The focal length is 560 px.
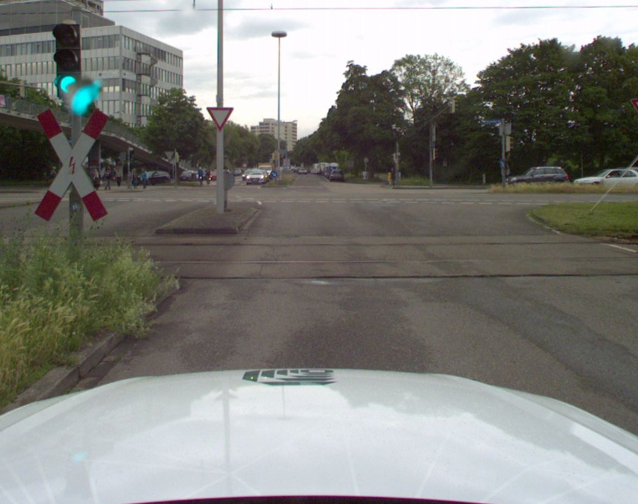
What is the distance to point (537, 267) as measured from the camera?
904 cm

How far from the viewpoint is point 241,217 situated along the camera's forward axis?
15.8m

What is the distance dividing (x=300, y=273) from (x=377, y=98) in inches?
2319

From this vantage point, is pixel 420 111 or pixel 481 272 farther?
pixel 420 111

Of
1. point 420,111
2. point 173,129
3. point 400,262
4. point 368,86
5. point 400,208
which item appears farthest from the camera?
point 368,86

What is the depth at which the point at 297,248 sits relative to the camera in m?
10.9

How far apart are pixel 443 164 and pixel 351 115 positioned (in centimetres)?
1165

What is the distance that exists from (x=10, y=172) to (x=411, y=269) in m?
61.9

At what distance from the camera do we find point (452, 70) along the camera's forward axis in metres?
65.5

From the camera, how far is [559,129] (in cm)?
5003

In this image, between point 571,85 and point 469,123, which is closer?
point 571,85

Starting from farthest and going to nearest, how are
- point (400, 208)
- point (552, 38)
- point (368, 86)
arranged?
point (368, 86) → point (552, 38) → point (400, 208)

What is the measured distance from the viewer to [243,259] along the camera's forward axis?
9.73m

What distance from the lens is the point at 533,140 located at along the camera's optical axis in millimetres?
60365

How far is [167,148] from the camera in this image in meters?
50.4

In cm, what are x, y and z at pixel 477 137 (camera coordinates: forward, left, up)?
(5352, -1518, 1092)

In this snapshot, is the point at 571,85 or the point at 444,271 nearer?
the point at 444,271

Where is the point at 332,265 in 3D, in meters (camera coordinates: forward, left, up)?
(9.13, -0.19, -0.19)

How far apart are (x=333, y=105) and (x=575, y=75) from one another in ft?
89.5

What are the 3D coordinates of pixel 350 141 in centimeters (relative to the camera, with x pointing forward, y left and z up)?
(6977, -384, 1385)

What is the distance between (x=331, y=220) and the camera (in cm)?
1572

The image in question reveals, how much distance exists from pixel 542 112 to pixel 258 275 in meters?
49.1

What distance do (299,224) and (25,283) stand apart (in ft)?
32.4
